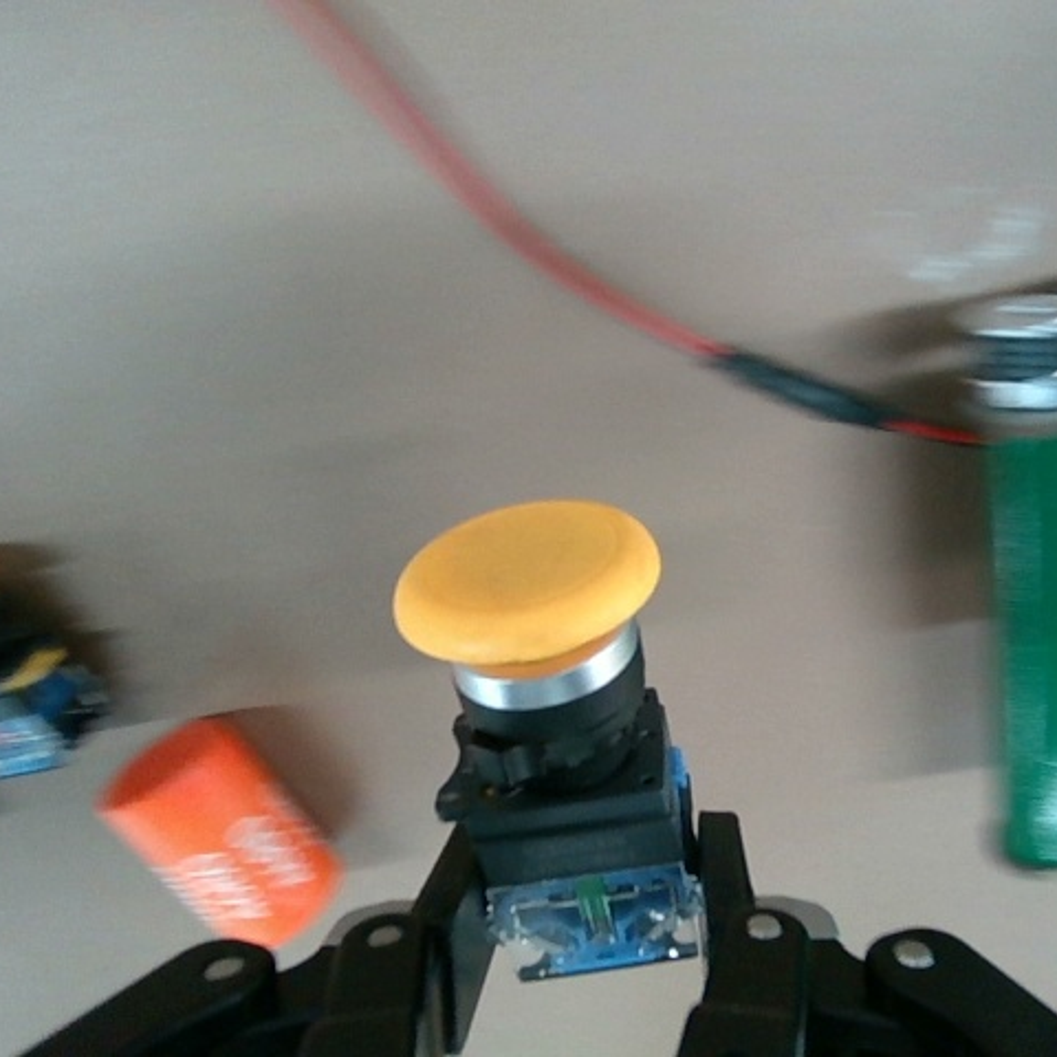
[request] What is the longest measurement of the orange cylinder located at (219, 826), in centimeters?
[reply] Somewhere around 9.0 cm.
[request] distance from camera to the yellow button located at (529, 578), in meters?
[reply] 0.120 m.
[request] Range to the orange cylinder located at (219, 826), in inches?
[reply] Maybe 12.0 in.
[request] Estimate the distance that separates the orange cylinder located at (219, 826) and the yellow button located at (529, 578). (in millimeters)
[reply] I get 250 mm.
